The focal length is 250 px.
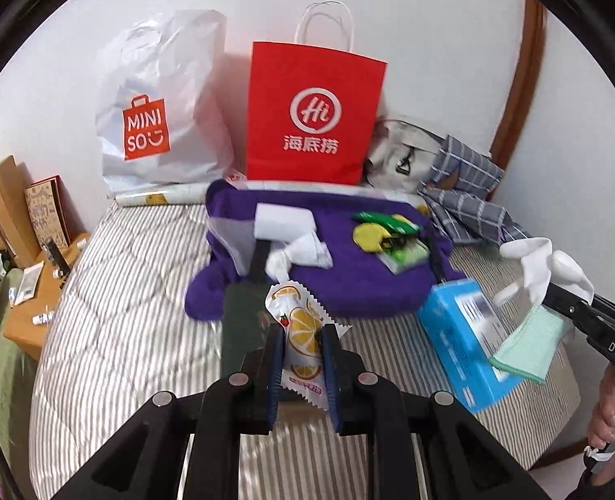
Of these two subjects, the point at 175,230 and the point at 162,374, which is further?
the point at 175,230

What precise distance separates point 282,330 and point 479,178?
1.957ft

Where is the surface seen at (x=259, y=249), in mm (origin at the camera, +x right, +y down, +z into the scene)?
(-63, -1, 330)

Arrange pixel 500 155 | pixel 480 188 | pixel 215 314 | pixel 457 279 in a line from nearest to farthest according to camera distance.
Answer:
pixel 215 314 → pixel 457 279 → pixel 480 188 → pixel 500 155

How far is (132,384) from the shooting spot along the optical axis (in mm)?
179

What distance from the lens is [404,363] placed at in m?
0.25

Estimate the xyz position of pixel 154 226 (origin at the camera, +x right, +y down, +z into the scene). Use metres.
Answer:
(-0.243, -0.042, 0.346)

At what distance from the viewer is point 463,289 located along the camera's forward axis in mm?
267

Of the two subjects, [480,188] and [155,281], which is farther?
[480,188]

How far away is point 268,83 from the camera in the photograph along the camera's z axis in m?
0.34

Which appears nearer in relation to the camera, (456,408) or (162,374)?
(456,408)

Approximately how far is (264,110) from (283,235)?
8.74 inches

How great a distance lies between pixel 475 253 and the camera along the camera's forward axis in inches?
17.33

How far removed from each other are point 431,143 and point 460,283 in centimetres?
32.0

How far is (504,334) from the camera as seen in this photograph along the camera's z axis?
0.734 feet

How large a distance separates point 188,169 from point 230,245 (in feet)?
0.61

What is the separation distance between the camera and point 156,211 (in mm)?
371

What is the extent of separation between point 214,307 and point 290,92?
13.56 inches

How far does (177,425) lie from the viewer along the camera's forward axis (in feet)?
0.17

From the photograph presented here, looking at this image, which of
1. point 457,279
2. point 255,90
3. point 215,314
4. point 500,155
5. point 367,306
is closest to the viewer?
point 215,314

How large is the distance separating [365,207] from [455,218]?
186mm

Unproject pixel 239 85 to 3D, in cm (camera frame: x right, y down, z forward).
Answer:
(-12.5, -31.5, 38.8)

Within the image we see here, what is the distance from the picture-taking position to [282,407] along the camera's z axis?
14.6 centimetres
